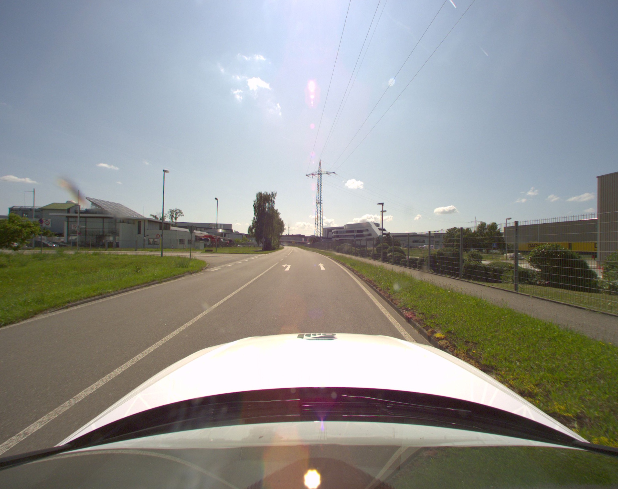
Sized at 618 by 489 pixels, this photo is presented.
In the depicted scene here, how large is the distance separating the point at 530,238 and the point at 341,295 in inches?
216

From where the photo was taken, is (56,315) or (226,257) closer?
(56,315)

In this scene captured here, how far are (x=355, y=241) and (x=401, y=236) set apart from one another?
14.8 m

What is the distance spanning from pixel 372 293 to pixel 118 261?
1969cm

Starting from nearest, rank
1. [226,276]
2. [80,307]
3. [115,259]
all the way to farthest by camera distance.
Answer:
[80,307] → [226,276] → [115,259]

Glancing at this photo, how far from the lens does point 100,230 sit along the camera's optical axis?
53749 millimetres

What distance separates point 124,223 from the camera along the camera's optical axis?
5133 centimetres

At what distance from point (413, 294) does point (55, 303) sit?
8984 mm

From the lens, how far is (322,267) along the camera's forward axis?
15513 millimetres

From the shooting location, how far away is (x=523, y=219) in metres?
6.69

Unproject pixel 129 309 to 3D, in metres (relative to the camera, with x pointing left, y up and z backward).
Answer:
(4.34, -1.55, -5.85)

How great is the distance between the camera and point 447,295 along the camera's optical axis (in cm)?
600

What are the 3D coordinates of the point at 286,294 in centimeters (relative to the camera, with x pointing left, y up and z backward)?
(69, -153, -734)

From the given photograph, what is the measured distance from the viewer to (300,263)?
2008cm

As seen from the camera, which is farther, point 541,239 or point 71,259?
point 71,259

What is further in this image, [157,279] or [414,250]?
[414,250]

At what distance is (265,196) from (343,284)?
51.0 meters

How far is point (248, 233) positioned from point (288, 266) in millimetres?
44675

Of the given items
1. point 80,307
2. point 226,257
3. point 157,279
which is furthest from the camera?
point 226,257

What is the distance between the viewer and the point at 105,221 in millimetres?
53838

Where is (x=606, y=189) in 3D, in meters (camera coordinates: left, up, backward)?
(-32.61, 5.96, -25.27)

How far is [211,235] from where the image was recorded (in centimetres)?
6709

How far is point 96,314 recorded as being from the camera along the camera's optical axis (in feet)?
17.9
